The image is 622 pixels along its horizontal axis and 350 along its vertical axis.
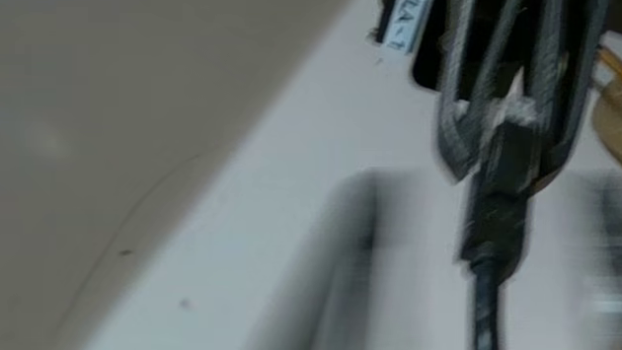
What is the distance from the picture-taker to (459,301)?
1.620 ft

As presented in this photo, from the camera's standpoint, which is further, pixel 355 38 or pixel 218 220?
pixel 355 38

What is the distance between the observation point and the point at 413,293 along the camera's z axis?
481 mm

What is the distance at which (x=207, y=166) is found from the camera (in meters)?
0.452

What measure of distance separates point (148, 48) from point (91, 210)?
0.121m

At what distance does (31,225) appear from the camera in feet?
1.301

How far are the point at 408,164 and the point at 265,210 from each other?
13.2 centimetres

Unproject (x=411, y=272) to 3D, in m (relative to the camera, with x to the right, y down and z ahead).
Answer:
(0.077, 0.075, 0.487)

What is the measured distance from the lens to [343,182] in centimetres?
49.1

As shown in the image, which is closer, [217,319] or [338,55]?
[217,319]

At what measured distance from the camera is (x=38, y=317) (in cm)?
37.9

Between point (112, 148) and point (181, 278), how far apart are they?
9.2cm

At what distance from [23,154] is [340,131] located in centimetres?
21.1

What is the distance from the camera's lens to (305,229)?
18.27 inches

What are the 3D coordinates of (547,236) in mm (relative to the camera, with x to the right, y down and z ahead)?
(217, 56, 565)

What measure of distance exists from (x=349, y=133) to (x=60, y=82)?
0.649 feet

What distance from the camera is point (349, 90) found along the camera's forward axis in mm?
525

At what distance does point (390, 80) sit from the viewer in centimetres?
54.7

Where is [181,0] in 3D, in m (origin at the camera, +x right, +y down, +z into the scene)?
(-0.089, -0.123, 0.491)

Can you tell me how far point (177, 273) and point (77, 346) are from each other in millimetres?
68
